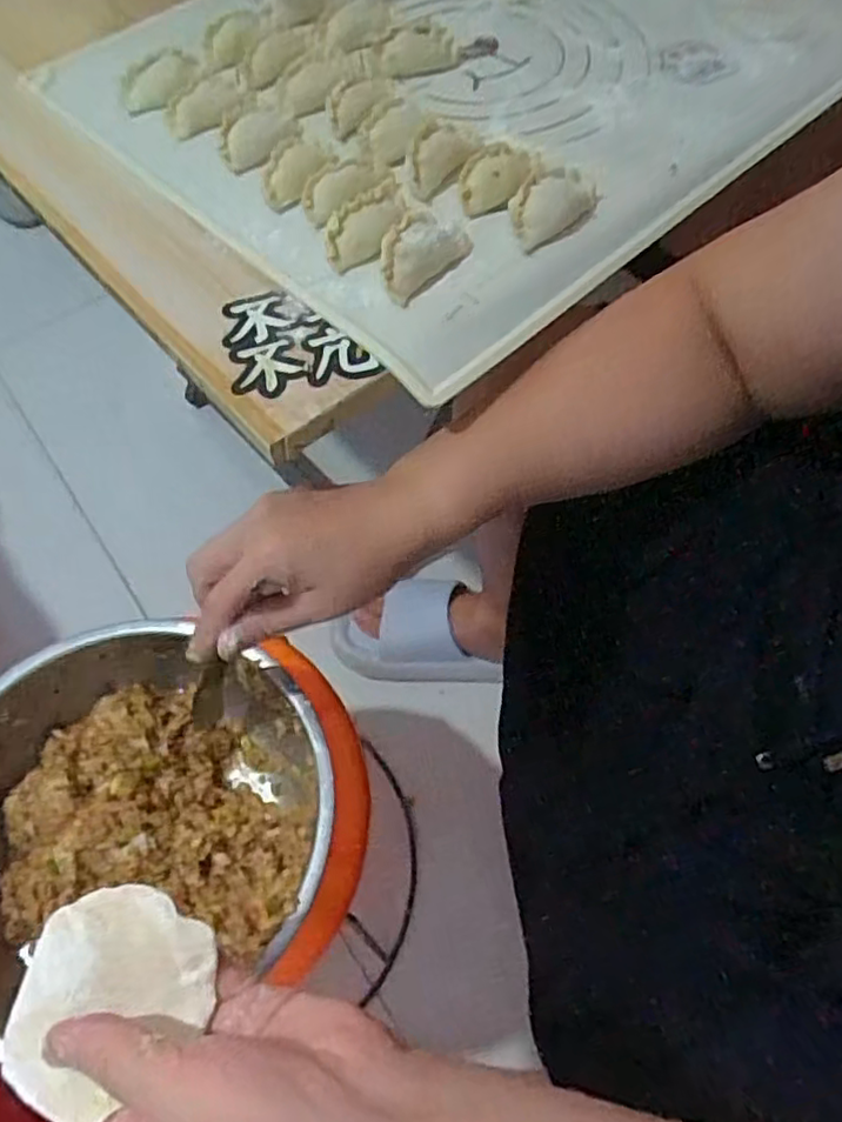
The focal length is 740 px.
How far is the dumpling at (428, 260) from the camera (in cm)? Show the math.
Edges: (387, 292), (464, 231)
True size: about 5.2 cm
Size in pixels = sqrt((464 - 387)^2 + (292 - 231)^2) = 98 px
Distance = focal length * true size / size in pixels = 740 * 5.2 / 98 = 39.3 cm
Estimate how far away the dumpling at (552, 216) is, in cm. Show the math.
Edges: (513, 228), (593, 184)
True size: about 5.1 cm
Size in pixels = sqrt((593 - 513)^2 + (228 - 184)^2) = 91 px
Distance = focal length * true size / size in pixels = 740 * 5.1 / 91 = 41.5 cm
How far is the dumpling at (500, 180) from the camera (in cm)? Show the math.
Edges: (520, 147), (466, 216)
True size: about 4.9 cm
Size in pixels = sqrt((520 - 466)^2 + (216 - 147)^2) = 88 px
Distance = focal length * true size / size in pixels = 740 * 4.9 / 88 = 41.2 cm
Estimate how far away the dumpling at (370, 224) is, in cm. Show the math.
Edges: (326, 255), (405, 201)
True size: about 5.2 cm
Size in pixels = sqrt((405 - 326)^2 + (255 - 201)^2) = 96 px
Distance = focal length * true size / size in pixels = 740 * 5.2 / 96 = 40.1 cm
